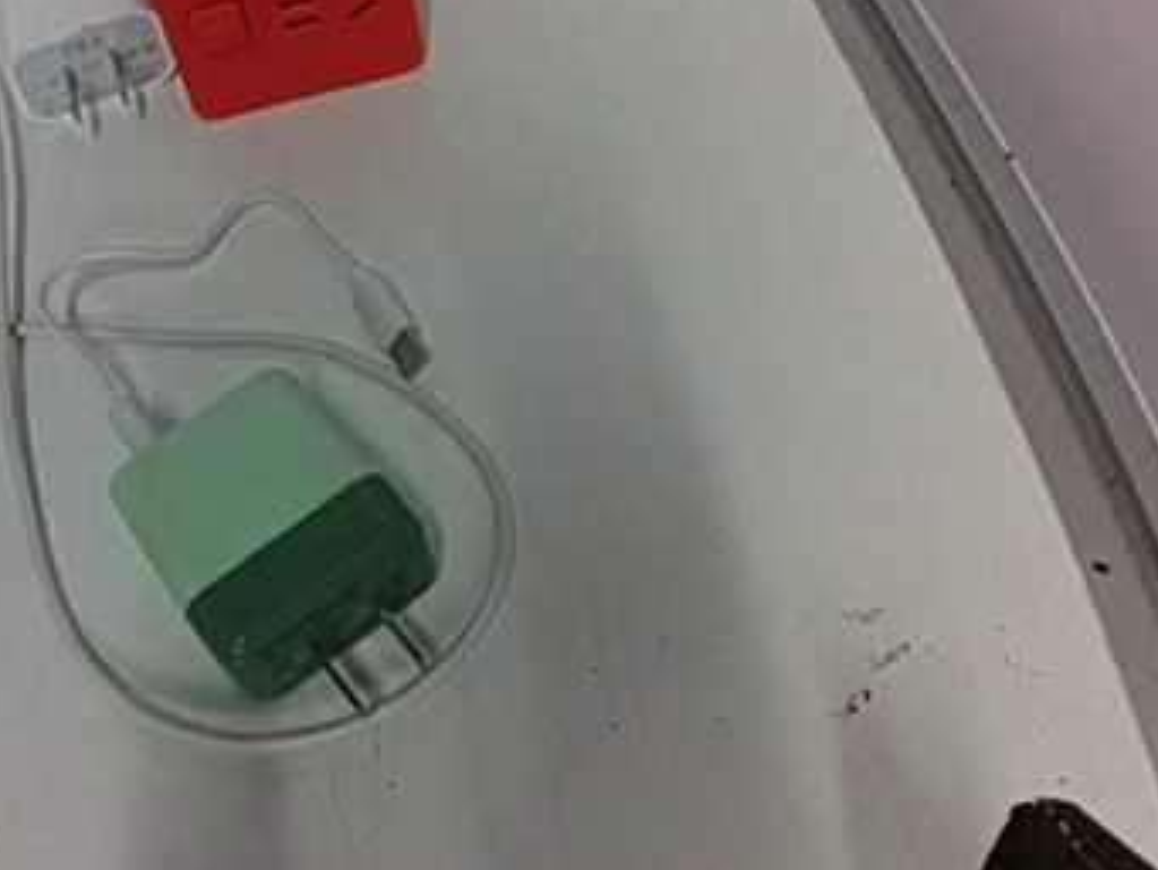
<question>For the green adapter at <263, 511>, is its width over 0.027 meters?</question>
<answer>yes</answer>
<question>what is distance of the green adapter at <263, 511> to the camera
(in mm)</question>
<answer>Close to 187 millimeters.</answer>
